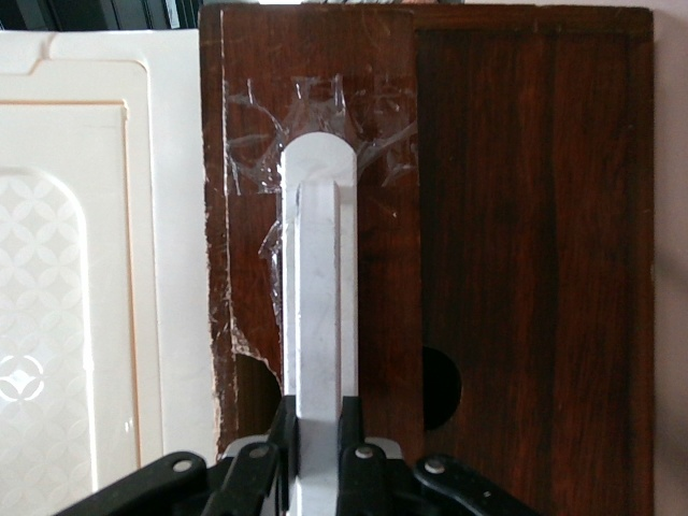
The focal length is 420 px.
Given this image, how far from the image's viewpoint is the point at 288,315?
6.12 inches

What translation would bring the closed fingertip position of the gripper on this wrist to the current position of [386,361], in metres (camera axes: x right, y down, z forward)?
(0.028, -0.012, 0.008)

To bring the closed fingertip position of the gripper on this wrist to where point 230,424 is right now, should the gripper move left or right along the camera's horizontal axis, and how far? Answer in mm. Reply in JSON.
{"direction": "left", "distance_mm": 42}

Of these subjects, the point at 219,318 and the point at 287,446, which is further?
the point at 219,318

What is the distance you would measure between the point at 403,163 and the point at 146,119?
125 mm

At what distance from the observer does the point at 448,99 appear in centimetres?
18.9

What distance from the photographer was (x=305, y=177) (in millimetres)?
150

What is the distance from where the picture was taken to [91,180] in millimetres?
200

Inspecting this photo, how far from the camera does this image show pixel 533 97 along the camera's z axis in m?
0.190

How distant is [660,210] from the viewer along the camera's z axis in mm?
192

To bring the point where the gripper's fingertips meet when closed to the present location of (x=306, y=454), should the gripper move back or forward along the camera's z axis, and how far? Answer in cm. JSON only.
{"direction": "back", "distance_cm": 3.1}

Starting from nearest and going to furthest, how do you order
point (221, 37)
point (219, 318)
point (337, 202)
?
point (337, 202), point (221, 37), point (219, 318)

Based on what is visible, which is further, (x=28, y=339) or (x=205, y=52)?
(x=28, y=339)

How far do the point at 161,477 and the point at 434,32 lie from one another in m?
0.197

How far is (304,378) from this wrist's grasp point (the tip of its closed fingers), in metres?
0.033

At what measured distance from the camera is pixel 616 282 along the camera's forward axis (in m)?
0.196

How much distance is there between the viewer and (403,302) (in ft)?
0.563

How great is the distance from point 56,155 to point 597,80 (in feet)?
0.843

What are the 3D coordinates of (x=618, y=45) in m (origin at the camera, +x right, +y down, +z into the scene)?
(0.125, -0.101, 0.191)

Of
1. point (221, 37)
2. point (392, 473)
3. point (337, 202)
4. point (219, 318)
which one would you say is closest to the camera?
point (392, 473)

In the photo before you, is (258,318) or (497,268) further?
(497,268)

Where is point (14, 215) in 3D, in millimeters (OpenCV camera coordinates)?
(-161, -24, 201)

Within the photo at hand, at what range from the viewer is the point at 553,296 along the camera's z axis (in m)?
0.196

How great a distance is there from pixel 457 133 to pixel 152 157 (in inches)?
5.68

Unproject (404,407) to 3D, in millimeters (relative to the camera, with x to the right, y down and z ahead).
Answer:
(24, 60, 174)

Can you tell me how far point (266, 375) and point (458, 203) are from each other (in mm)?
118
